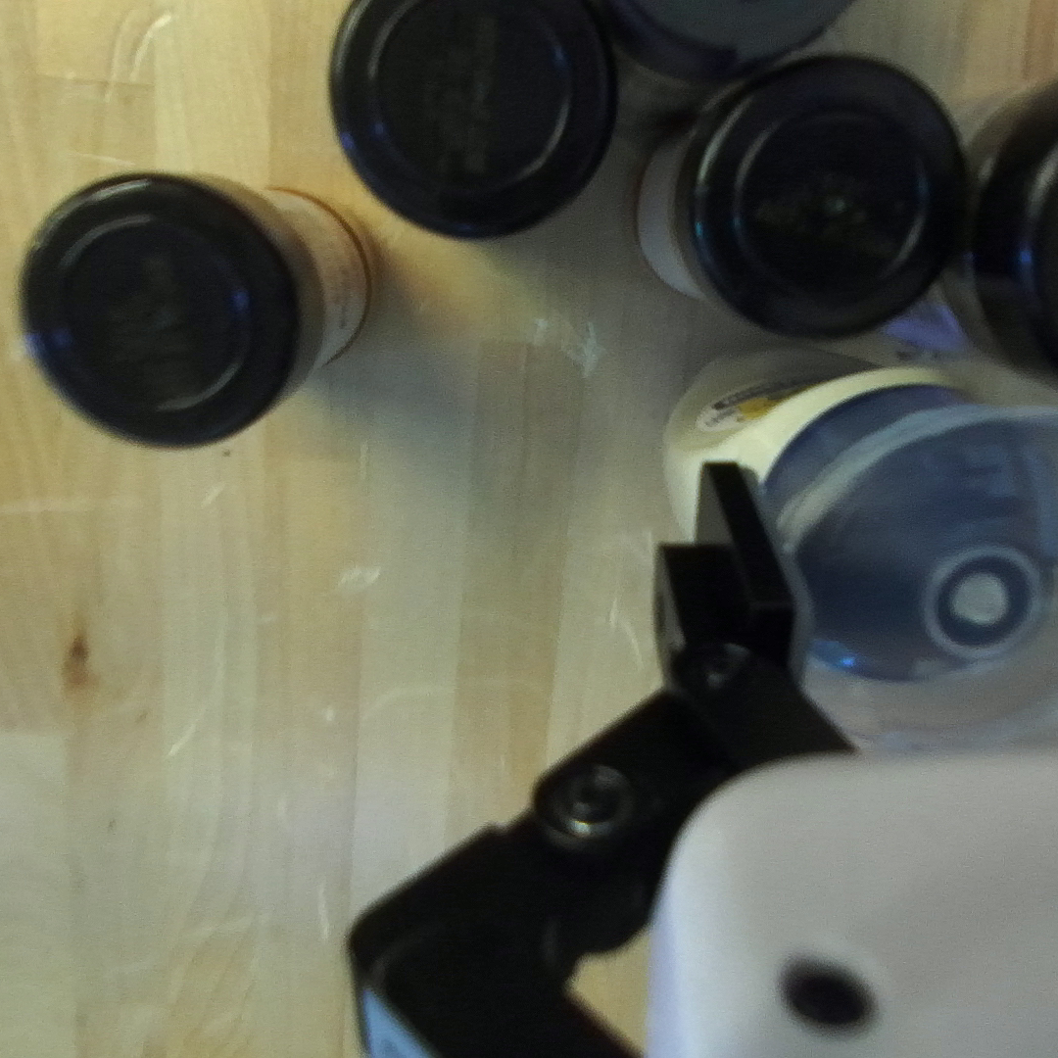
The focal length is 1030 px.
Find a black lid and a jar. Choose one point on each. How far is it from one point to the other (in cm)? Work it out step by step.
Black lid: pixel (473, 78), depth: about 15.6 cm
Jar: pixel (799, 207), depth: about 16.3 cm
Gap in the image plane: about 5.4 cm
Depth gap = 16.3 - 15.6 = 0.7 cm
Distance = sqrt(gap in the image plane^2 + depth gap^2) = sqrt(5.4^2 + 0.7^2) = 5.4 cm
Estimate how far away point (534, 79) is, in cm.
15.6
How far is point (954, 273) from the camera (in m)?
0.168
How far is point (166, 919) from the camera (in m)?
0.320
